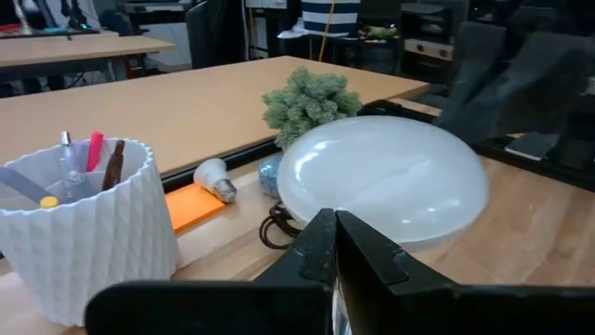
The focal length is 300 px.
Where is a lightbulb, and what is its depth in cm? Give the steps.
Position in the image: (211, 177)
Endpoints: (200, 165), (236, 191)
Apparent span = sqrt((236 - 200)^2 + (191 - 165)^2) = 44 px
Actual span ≈ 6.1 cm
Distance = focal length * actual span / apparent span = 300 * 6.1 / 44 = 41.6 cm
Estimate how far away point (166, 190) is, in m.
0.42
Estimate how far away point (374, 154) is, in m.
0.15
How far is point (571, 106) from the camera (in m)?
0.16
